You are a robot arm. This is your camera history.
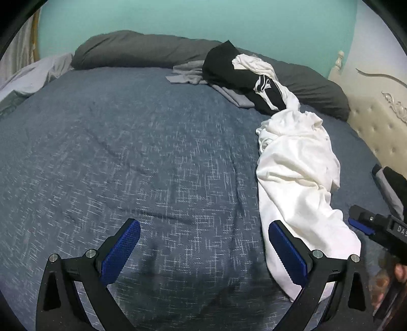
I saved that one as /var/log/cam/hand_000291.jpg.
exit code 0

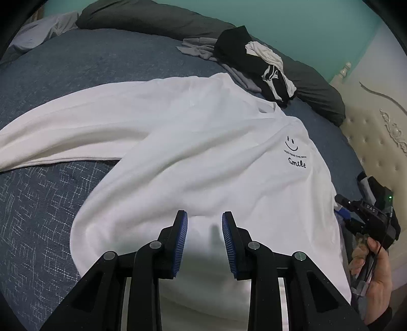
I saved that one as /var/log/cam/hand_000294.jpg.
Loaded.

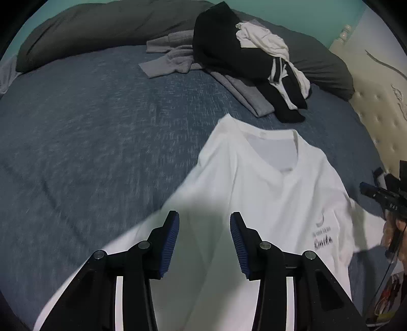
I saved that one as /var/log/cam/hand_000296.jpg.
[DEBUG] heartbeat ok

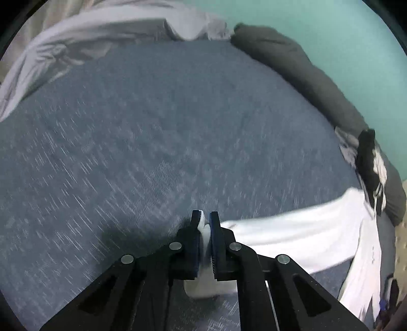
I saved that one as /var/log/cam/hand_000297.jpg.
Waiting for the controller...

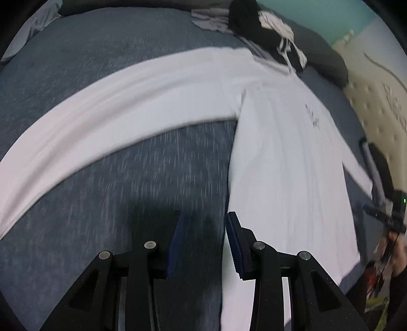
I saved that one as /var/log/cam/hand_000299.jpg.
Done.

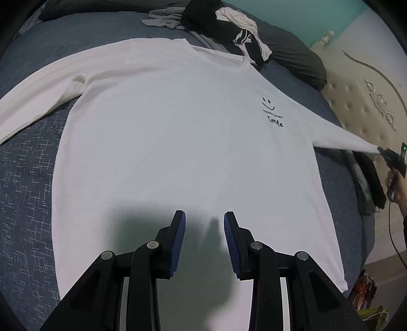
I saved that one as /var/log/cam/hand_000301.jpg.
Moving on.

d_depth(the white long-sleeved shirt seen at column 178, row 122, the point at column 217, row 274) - 6 centimetres
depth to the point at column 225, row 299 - 13 centimetres
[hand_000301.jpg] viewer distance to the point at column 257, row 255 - 7 centimetres
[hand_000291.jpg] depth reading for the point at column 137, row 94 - 38 centimetres
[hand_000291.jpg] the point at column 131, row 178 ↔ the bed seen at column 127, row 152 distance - 6 centimetres
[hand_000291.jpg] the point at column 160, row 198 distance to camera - 19 centimetres
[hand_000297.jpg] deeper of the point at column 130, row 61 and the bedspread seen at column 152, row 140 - The point at column 130, row 61
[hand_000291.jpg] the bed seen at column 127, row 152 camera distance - 23 centimetres
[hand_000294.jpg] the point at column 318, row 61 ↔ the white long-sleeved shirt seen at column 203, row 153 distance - 139 centimetres
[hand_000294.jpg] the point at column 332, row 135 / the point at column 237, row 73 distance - 64 centimetres
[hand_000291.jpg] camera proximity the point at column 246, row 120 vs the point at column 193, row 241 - The point at column 193, row 241
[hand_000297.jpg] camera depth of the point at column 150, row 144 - 18 centimetres
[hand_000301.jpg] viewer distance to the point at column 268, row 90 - 38 centimetres
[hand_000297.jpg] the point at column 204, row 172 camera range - 19 centimetres
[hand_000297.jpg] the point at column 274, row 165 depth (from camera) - 25 centimetres
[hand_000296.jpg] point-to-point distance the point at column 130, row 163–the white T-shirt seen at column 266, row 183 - 20 centimetres
